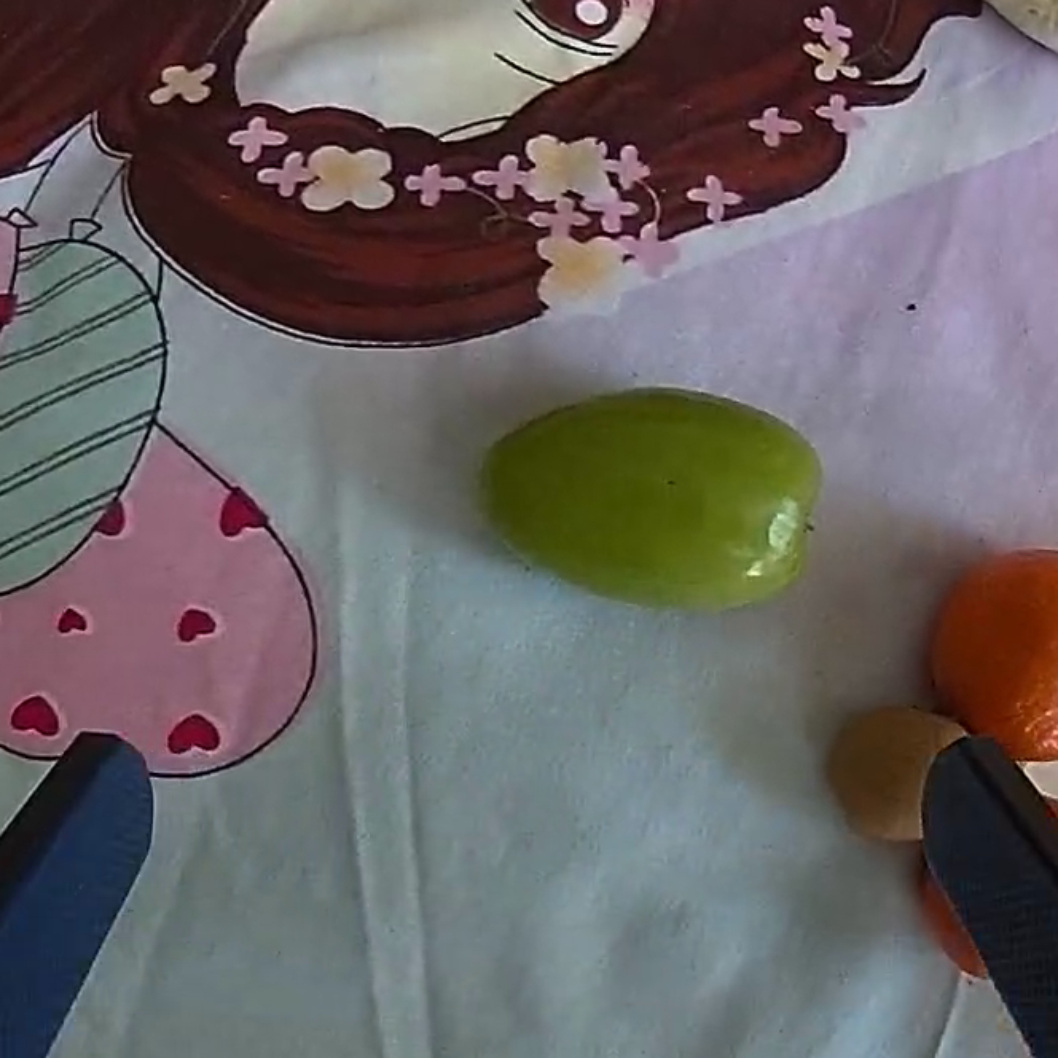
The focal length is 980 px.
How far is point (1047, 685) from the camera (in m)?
0.149
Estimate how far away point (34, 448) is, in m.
0.158
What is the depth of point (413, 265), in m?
0.175
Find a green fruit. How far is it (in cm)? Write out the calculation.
Location: (652, 497)
Edges: (485, 461), (810, 528)
Size in pixels = sqrt((810 - 485)^2 + (528 - 461)^2) = 332 px
Physical size: about 5.3 cm
Distance from the camera = focal length * physical size / size in pixels = 980 * 5.3 / 332 = 15.6 cm
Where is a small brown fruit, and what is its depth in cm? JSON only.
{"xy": [888, 768], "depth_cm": 15.6}
